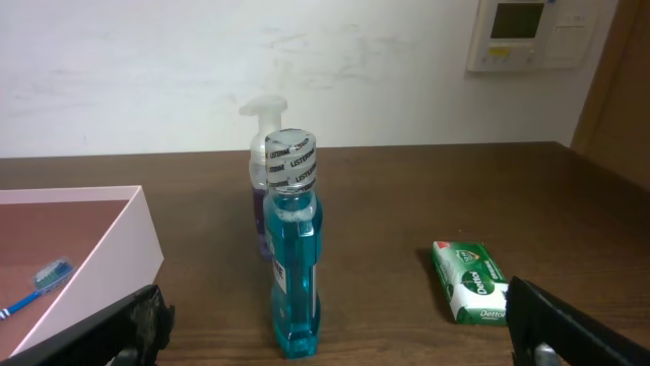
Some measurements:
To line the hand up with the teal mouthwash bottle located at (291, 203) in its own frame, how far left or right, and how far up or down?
0.019 m left, 0.026 m down
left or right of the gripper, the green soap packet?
right
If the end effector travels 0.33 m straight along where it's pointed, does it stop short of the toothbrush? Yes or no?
no
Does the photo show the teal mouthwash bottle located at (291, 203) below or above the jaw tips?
above
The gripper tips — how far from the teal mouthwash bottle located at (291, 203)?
0.113 m
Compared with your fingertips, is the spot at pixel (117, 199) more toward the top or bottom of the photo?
top
